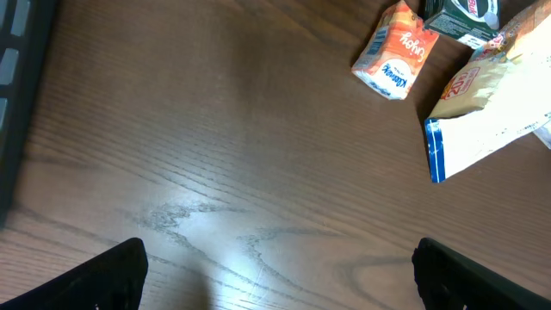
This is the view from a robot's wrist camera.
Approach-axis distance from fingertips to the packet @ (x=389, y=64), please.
18.4 cm
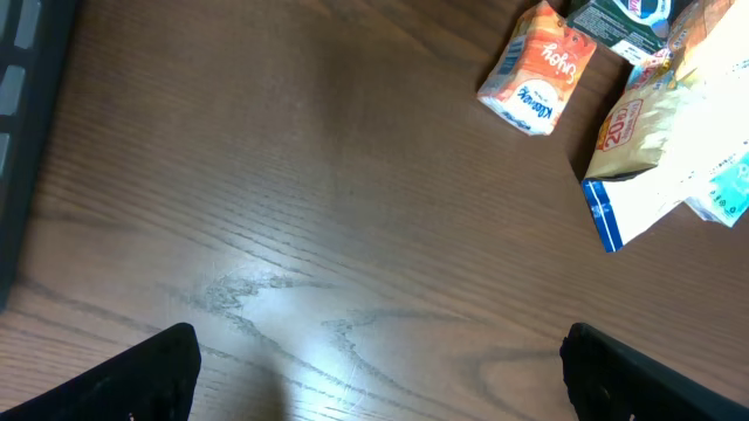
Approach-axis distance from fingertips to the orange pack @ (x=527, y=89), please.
18.6 cm
